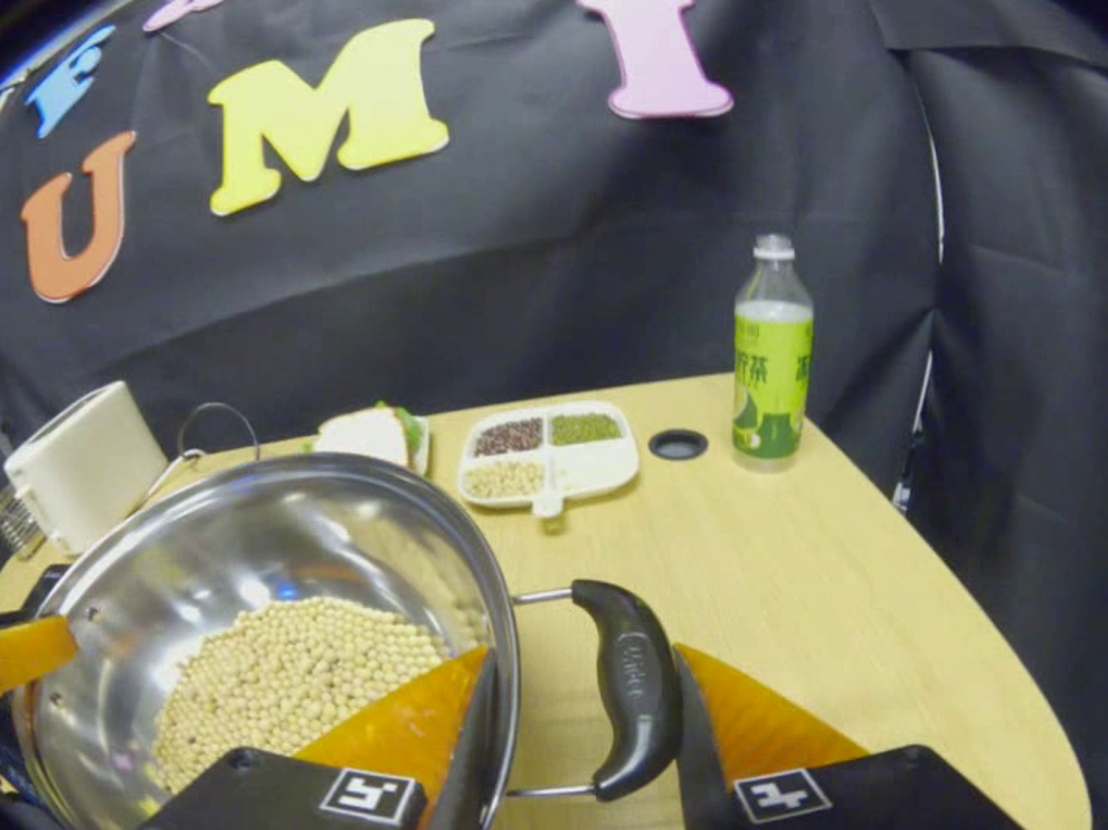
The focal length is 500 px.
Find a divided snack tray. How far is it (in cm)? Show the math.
Pixel: (581, 469)
Endpoints: (458, 472), (636, 449)
Size in pixels = sqrt((636 - 458)**2 + (472 - 449)**2) = 179 px
True size ~ 16.7 cm
Distance from the camera = focal length * true size / size in pixels = 500 * 16.7 / 179 = 46.6 cm
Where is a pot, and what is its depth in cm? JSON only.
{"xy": [318, 523], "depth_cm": 23.3}
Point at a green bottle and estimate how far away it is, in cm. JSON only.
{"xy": [775, 303], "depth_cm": 33.6}
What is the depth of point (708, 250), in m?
0.630
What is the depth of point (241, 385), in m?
0.635
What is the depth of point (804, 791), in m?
0.060
